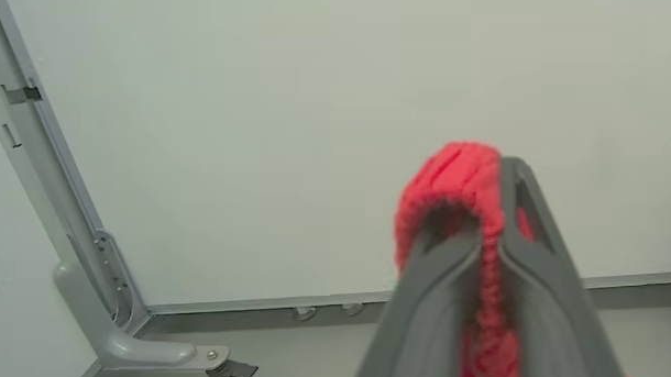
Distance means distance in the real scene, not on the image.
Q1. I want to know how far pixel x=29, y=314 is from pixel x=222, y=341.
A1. Approximately 12.3 in

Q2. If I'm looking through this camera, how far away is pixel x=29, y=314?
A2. Approximately 34.3 in

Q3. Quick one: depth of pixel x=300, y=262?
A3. Approximately 36.9 in

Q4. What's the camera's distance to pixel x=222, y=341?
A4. Approximately 42.2 in

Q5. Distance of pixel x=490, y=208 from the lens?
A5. Approximately 3.4 in

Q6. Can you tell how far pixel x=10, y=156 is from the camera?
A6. Approximately 33.4 in

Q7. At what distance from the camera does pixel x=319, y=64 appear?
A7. Approximately 30.2 in

